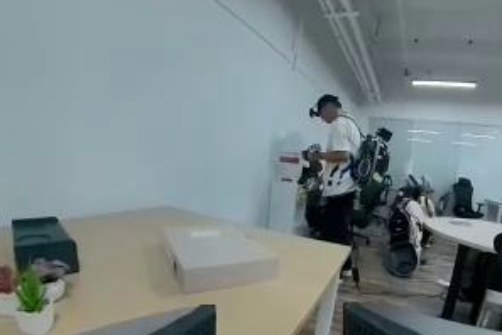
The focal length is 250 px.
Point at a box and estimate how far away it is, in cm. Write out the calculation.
Position in the image: (220, 256)
Edge pixels: (173, 259), (278, 259)
Apparent size = 278 − 173 = 105 px
True size ≈ 23.3 cm
Distance from the camera = focal length × true size / apparent size = 250 × 23.3 / 105 = 55.5 cm
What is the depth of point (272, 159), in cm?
234.4
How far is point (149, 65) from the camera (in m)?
1.124
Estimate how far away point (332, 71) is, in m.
3.661
